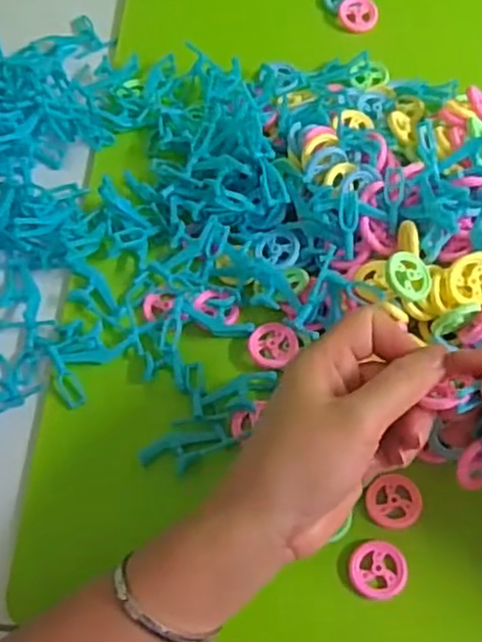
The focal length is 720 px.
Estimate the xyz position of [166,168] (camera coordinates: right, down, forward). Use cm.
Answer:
(-4.9, -10.0, 48.6)

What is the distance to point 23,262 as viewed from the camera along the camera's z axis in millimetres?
476

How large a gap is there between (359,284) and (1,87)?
29.6cm

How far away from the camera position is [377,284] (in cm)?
41.2

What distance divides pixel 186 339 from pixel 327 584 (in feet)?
0.54

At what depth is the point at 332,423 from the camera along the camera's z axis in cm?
30.7

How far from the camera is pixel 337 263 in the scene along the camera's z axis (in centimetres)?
43.5

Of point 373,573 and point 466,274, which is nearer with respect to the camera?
point 373,573

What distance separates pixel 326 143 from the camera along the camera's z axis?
45.3cm

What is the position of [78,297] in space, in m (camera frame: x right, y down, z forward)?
(-0.101, -0.014, 0.457)

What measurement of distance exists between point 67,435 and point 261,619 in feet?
0.49

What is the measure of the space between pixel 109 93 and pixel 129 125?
3.6 centimetres

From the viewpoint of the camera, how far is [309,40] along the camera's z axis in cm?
55.3

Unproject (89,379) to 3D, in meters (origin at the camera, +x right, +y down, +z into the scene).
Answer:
(-0.090, 0.035, 0.433)

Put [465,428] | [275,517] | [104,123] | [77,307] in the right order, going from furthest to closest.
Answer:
[104,123]
[77,307]
[465,428]
[275,517]

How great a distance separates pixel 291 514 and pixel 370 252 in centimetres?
18.8

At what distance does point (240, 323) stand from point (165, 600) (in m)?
0.18

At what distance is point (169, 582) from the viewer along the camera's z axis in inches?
11.95

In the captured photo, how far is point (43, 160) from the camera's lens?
514 millimetres

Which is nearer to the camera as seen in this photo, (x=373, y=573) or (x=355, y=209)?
(x=373, y=573)

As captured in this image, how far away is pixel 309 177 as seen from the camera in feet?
1.47

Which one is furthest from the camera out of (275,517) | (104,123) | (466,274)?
(104,123)

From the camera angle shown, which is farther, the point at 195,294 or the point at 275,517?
the point at 195,294
